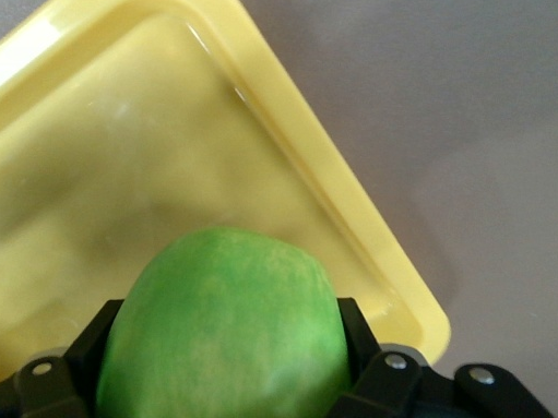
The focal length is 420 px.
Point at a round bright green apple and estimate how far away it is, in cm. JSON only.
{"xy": [228, 331], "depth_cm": 10.5}
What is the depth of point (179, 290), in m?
0.115
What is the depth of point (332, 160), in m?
0.172
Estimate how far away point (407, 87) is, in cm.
19.2
